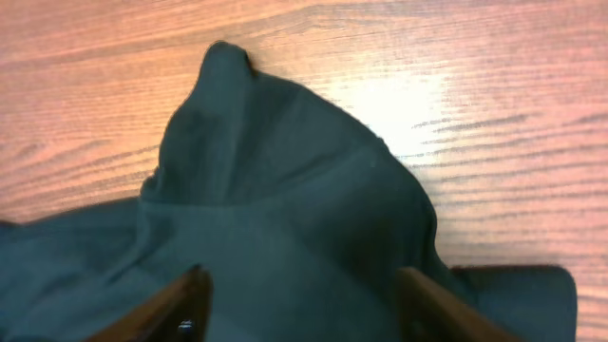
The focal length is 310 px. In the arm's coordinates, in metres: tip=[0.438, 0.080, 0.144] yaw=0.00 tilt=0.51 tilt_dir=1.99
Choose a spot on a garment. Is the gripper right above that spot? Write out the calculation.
Garment: at (281, 200)
Going straight down, the gripper lands at: (343, 221)
Error right in the picture ≈ -0.052 m
Error up in the picture ≈ 0.014 m
Picture right, in the arm's axes = (cos(yaw), sin(yaw)) = (cos(0.00), sin(0.00)) = (1.000, 0.000)
Picture up, in the arm's axes = (-sin(yaw), cos(yaw)) = (0.000, 1.000)
Move = error right × picture right + error up × picture up = -0.052 × (1.000, 0.000) + 0.014 × (0.000, 1.000) = (-0.052, 0.014) m
Target = tip + move = (0.438, 0.080) + (-0.052, 0.014) = (0.386, 0.094) m
Distance to move = √((-0.052)² + 0.014²) = 0.054 m
Lined up (within 0.02 m)? 0.054 ≥ 0.02, so no
